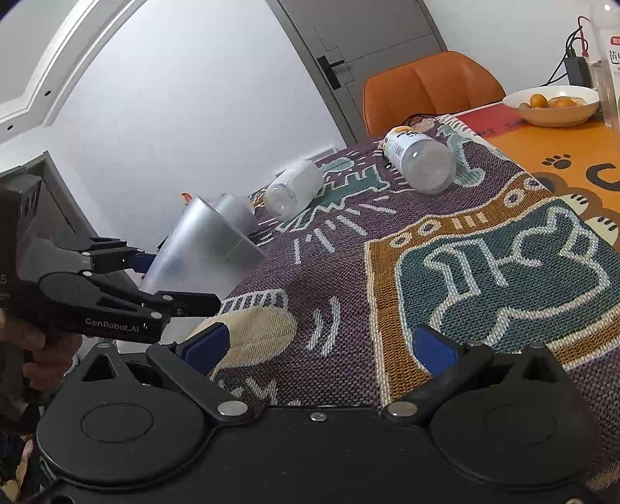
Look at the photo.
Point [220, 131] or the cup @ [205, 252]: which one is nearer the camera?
the cup @ [205, 252]
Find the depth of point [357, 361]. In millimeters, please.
184 mm
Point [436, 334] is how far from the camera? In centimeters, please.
10.8 cm
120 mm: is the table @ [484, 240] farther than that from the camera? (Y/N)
Y
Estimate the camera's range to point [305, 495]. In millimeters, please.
34 mm
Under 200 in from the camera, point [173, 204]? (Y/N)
Y
